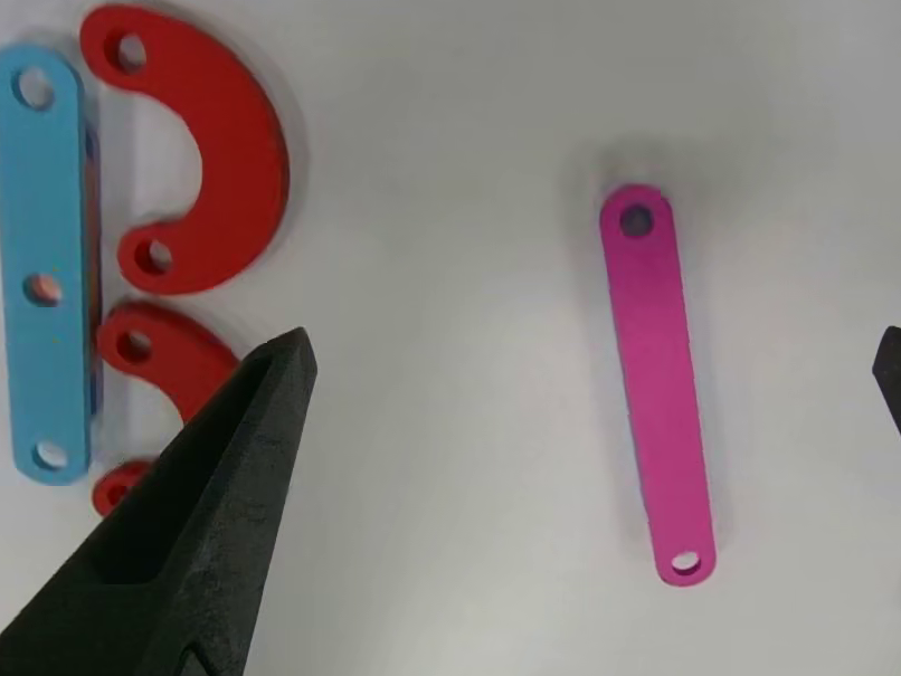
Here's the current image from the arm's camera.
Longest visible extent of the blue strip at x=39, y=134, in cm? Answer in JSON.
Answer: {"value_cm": 11.8}
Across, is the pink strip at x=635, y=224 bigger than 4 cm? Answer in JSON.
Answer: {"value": false}
